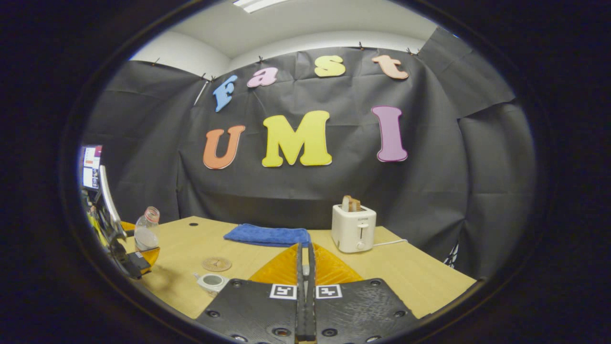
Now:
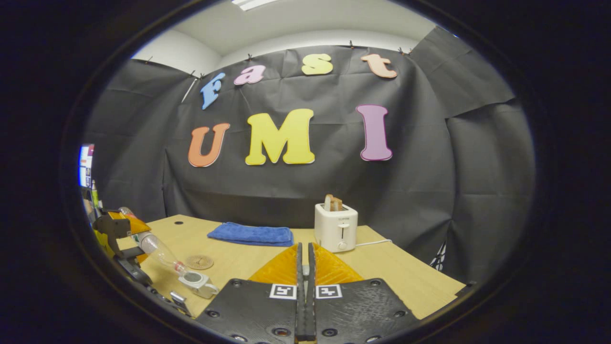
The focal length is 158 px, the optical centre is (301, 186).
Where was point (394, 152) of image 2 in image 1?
[409, 153]
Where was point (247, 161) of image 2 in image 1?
[264, 163]
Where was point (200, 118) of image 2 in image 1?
[214, 121]
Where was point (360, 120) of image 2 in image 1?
[376, 122]
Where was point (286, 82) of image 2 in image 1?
[300, 84]
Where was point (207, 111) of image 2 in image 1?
[221, 113]
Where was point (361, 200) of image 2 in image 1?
[376, 201]
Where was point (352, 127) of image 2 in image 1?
[368, 128]
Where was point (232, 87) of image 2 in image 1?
[245, 89]
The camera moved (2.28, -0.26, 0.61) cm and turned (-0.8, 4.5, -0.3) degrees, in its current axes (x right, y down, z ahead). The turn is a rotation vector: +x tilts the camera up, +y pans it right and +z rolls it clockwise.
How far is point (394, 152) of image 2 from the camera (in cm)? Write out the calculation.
Same point in image 1: (409, 153)
Lens distortion: too large to triangulate
Depth by eye: about 55.5 cm
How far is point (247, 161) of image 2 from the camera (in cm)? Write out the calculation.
Same point in image 1: (264, 163)
Lens distortion: small
Without the rotation = (264, 163) rotated by (0.8, -4.5, 0.3) degrees = (251, 160)
Parallax in x = 251 - 247 = 4 px, too small to triangulate
Depth by eye: about 71.9 cm
